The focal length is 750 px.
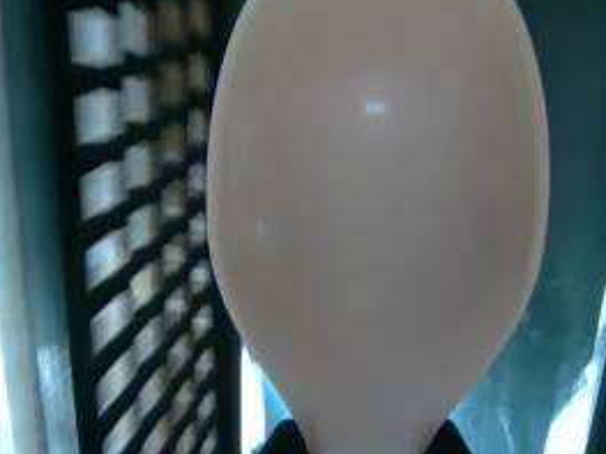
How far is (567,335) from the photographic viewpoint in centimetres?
19.1

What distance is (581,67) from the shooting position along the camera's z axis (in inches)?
6.60

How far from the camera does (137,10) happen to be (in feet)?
0.43

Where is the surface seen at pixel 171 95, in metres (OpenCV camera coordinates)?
(-0.026, -0.026, 0.149)

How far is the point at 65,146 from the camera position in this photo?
11.3cm

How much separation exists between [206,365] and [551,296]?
0.09 metres

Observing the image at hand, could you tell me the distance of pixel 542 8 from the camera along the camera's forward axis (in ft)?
0.54

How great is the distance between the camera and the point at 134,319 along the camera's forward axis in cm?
14.3

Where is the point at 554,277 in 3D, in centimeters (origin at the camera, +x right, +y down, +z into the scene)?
(6.4, 1.3, 18.6)

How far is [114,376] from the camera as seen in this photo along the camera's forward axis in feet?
0.45

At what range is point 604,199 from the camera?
17.6cm

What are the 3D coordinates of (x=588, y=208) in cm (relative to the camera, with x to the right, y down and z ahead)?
(7.0, -0.4, 17.8)

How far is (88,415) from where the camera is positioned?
0.13 metres
